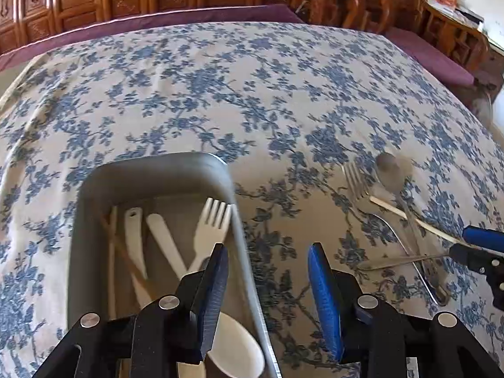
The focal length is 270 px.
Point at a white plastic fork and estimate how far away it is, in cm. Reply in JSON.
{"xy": [214, 220], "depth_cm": 21.4}
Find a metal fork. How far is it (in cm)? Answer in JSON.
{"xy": [358, 190], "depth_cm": 27.9}
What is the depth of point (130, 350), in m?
0.062
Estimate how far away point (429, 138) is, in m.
0.368
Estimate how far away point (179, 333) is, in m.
0.071
